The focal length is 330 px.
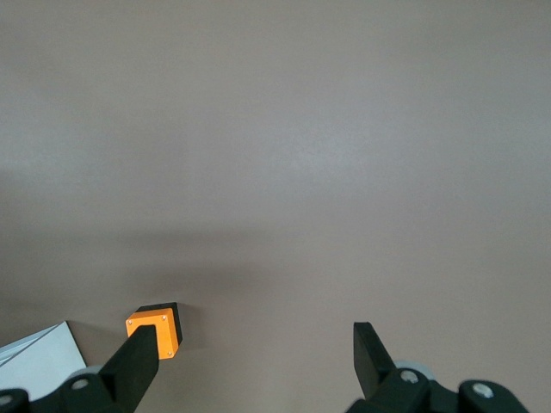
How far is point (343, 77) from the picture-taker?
0.598 metres

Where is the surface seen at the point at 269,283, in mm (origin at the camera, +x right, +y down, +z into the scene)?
(-15, 142, 625)

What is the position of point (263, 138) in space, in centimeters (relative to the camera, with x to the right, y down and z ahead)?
(-2.5, -12.5, 60.4)

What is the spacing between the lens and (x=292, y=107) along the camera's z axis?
0.600 meters

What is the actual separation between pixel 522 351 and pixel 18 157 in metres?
1.018

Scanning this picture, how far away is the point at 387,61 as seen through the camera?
1.958 ft

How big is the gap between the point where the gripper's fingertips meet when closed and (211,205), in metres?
0.466

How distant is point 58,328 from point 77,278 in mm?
90

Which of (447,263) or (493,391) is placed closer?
(493,391)

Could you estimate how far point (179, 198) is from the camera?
61.0cm

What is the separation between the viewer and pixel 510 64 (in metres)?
0.601

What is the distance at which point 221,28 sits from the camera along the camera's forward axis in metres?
0.587

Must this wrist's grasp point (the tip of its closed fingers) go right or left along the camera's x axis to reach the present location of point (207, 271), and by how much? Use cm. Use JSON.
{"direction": "left", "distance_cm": 12.1}

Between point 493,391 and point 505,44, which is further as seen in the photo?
point 505,44

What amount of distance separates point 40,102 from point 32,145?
0.257 ft

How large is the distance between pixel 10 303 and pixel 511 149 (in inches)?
38.46

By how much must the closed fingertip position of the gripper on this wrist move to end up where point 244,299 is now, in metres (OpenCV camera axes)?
(-0.051, 0.113, 0.463)

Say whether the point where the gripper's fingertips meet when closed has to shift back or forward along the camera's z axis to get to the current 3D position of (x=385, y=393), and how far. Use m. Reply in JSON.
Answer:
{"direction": "back", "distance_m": 0.066}

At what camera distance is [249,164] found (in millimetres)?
607

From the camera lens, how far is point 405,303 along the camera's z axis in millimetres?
632

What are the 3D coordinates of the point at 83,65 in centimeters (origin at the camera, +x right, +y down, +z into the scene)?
(-34.5, -25.3, 58.8)

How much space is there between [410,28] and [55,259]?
0.773 meters

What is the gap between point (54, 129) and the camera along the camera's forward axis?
595 mm

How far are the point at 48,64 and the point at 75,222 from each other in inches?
11.25

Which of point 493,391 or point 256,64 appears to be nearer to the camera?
point 493,391
